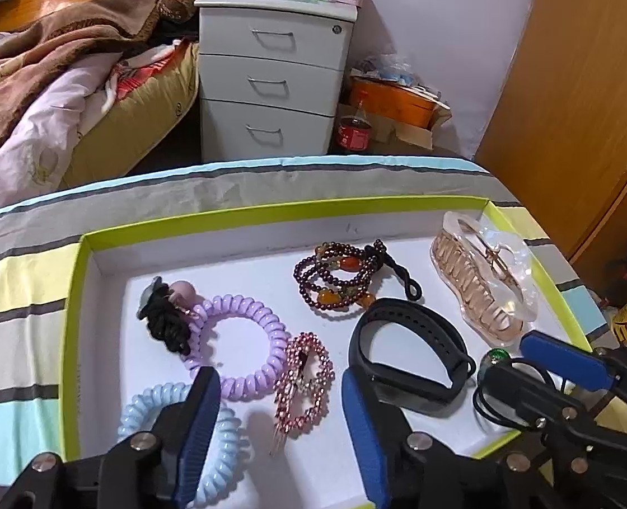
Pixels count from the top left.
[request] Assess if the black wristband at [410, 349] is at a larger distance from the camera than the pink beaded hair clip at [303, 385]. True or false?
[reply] True
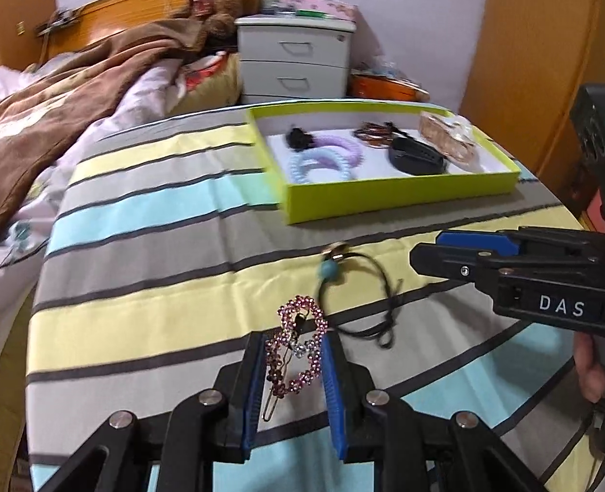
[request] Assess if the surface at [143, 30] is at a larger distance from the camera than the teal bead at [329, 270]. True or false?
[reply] True
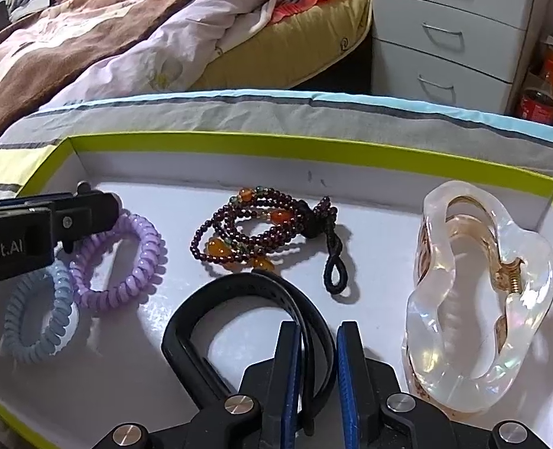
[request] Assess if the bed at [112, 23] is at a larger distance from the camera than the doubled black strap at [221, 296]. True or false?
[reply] True
